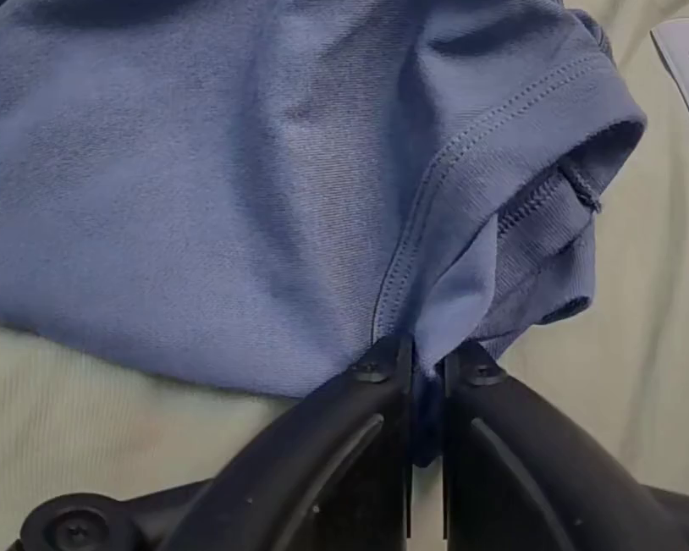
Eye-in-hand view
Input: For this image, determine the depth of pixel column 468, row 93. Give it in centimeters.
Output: 10.8 cm
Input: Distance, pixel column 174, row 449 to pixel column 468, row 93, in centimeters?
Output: 12.1 cm
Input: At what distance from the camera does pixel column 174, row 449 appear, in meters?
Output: 0.124 m
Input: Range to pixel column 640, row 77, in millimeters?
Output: 137 mm
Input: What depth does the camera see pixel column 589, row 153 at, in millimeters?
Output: 108 mm
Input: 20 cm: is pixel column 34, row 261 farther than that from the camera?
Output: no
